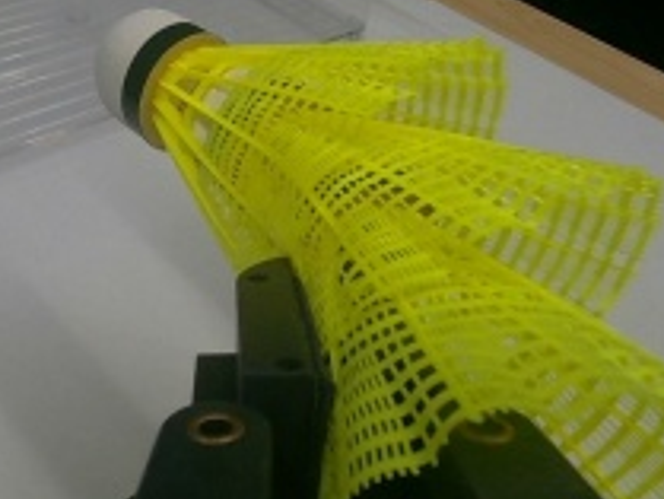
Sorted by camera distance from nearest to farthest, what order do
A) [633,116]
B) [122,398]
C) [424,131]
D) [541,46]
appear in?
1. [424,131]
2. [122,398]
3. [633,116]
4. [541,46]

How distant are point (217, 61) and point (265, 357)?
2.47 inches

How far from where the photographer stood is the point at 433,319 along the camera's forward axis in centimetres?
7.7

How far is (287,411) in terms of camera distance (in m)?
0.075

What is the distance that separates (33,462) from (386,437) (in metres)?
0.127

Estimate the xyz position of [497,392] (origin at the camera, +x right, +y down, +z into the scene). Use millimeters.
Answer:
(17, 15, 74)

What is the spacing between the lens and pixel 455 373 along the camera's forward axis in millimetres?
74

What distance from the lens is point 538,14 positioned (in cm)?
46.6

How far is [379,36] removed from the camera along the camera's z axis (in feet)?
1.197

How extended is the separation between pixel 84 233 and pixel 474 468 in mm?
189

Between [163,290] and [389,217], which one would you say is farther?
[163,290]

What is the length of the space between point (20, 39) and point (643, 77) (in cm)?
35.1

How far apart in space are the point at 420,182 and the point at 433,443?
0.124ft

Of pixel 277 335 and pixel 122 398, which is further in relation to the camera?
pixel 122 398

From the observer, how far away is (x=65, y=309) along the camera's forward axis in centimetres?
20.0

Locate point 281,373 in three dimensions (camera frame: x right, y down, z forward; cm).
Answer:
(-0.6, 1.3, 7.4)

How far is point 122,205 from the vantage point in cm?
23.8

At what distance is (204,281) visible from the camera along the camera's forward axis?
0.220m

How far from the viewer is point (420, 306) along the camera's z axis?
0.257 feet

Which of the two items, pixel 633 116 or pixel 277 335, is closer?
pixel 277 335

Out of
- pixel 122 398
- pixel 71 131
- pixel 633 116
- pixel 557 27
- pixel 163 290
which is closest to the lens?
pixel 122 398

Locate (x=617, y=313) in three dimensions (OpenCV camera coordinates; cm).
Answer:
(9.7, 2.2, 24.9)

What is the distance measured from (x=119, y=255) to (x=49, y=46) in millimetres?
76
